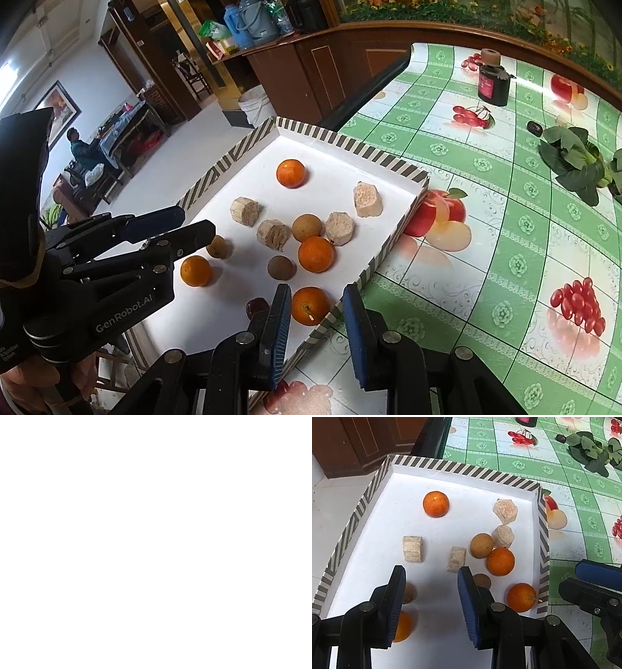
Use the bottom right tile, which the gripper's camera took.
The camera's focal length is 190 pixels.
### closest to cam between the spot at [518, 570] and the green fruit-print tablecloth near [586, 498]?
the spot at [518, 570]

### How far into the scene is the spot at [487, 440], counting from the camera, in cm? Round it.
roughly 35 cm

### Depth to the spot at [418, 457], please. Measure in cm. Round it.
roughly 24 cm

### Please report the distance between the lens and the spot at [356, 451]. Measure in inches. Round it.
roughly 43 in

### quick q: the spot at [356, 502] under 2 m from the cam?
yes

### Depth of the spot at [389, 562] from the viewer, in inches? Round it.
roughly 8 in

